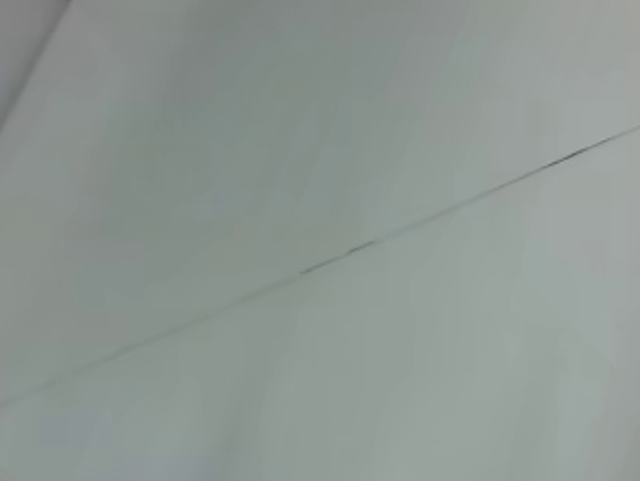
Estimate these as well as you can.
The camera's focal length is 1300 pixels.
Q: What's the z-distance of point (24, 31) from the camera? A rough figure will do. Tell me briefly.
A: 51 in, roughly.
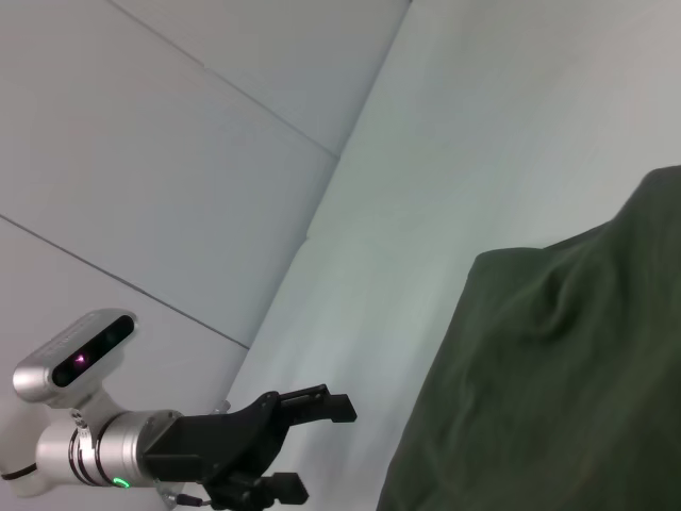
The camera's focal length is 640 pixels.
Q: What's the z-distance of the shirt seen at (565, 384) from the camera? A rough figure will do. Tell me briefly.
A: 12 in, roughly.
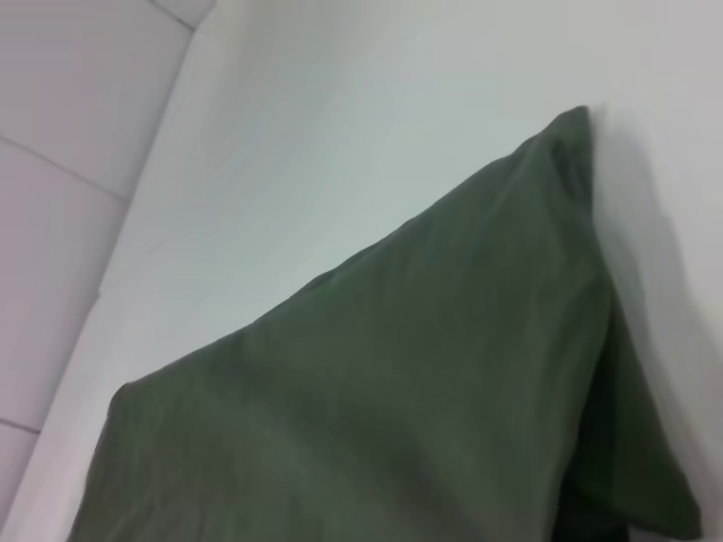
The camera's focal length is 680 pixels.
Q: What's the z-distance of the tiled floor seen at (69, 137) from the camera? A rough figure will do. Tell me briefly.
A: 44 in, roughly.
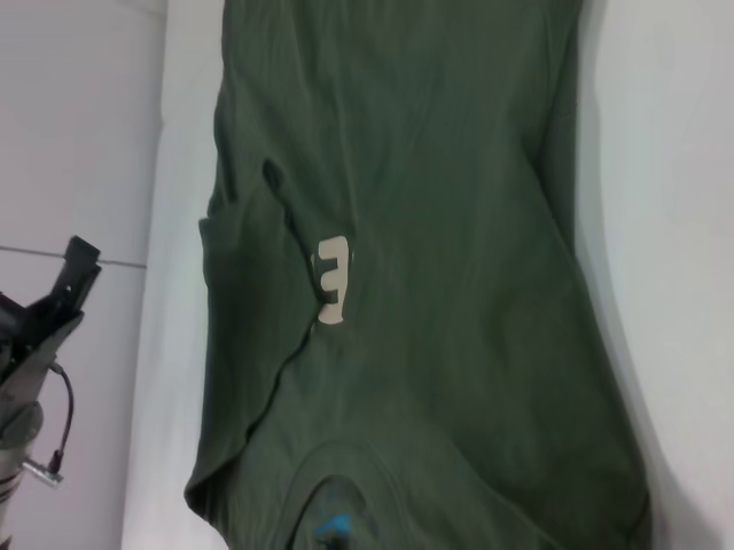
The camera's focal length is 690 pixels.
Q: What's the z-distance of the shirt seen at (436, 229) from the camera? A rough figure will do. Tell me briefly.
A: 13 in, roughly.
